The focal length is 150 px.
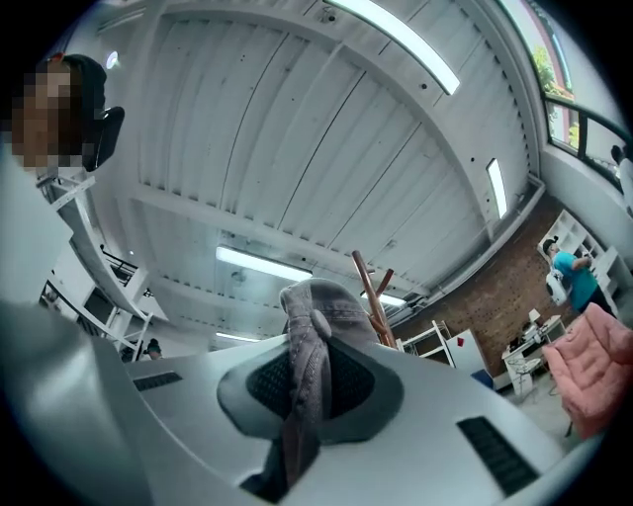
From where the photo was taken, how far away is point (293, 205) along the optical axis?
1.61 metres

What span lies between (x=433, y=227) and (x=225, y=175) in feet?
9.54

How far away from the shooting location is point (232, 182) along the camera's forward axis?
4.452 ft

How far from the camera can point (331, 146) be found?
123.0 centimetres

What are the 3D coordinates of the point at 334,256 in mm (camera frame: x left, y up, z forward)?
(-251, -48, 2072)

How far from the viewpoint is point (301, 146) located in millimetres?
1210

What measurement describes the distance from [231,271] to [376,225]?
232.4 cm

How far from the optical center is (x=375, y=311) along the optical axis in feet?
1.25

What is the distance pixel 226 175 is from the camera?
1297 millimetres

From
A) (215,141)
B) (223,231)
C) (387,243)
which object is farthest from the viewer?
(387,243)

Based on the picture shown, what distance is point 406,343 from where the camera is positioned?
293.7 centimetres

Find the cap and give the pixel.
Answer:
(316, 302)

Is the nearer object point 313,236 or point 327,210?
point 327,210

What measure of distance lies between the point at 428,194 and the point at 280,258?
2.23m

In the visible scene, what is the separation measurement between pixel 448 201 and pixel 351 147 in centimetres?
165.1

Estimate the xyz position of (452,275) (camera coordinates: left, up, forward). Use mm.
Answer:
(-3228, -530, 2822)

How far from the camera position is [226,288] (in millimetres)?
2575

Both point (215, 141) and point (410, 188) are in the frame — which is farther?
point (410, 188)
